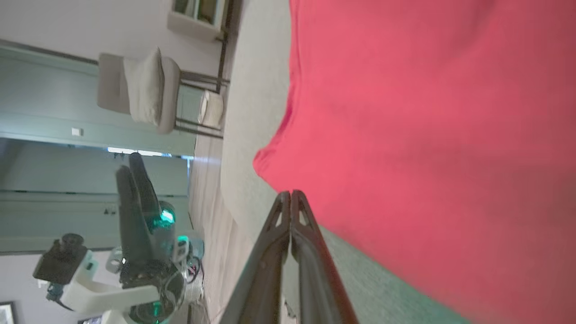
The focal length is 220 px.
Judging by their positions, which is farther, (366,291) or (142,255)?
(142,255)

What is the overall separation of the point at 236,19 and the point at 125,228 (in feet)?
6.735

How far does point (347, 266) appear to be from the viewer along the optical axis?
0.165 metres

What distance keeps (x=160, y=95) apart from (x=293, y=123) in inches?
54.50

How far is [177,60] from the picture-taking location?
73.39 inches

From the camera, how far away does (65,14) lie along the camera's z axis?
58.20 inches

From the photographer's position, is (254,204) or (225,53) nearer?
(254,204)

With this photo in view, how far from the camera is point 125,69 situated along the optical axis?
134.8cm

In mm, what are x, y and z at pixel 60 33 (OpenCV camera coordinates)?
(-1678, -1074, 1510)

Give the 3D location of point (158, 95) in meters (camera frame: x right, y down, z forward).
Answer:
(-0.739, -0.483, 1.245)

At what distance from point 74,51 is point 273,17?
7.142 feet

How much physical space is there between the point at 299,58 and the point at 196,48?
2166mm

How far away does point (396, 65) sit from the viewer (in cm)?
10.8

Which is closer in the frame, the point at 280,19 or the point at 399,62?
the point at 399,62

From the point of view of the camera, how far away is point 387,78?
108 mm

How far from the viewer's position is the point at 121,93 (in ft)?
4.549

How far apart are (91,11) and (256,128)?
2.187 meters

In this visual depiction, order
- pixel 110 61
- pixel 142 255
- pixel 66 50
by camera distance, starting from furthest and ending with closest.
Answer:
1. pixel 66 50
2. pixel 110 61
3. pixel 142 255

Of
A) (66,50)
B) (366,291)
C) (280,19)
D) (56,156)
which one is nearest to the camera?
(366,291)

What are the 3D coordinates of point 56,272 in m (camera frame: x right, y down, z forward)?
(-0.207, 0.083, 0.187)

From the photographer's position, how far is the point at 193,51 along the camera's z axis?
188.3 centimetres

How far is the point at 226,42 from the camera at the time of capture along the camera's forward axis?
192.8 cm

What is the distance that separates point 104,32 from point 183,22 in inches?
23.89
